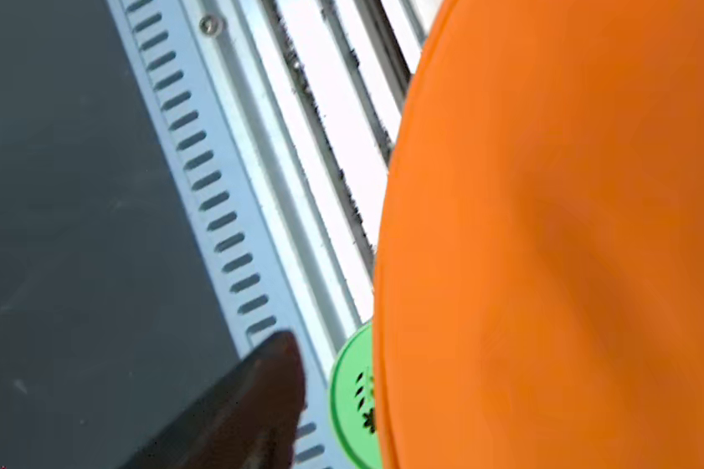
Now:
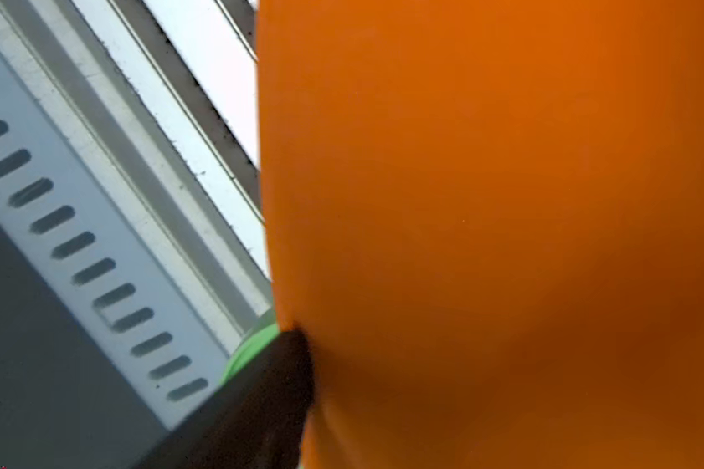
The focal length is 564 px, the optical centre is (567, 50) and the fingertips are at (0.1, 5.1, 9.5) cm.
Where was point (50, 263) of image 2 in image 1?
[228, 294]
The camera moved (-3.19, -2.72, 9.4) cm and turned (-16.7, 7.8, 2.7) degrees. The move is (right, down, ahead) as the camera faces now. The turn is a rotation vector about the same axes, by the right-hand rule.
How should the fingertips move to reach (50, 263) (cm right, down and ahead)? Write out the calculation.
In image 1: (228, 294)
Lens distortion: small
Without the rotation = (228, 294) rotated by (16.7, -7.8, -2.7) degrees = (158, 146)
Disparity in y = 146 - 263 = -117 px
Pixels from centre = 146 - 50 = 96 px
Depth = (focal length * move down - pixels from centre * move ahead) / disparity = (564 * (-2.72) - 96 * 9.4) / (-117) = (-1534.08 - 902.4) / (-117) = -2436.48 / (-117) = 20.8 cm
Right of the camera ~ -19.2 cm
Down from the camera ~ 7.4 cm
From the fingertips = (right, down, depth) - fingertips = (-19.2, 7.4, 20.8) - (0.1, 5.1, 9.5) = (-19.3, 2.3, 11.3) cm
Between the fingers? no
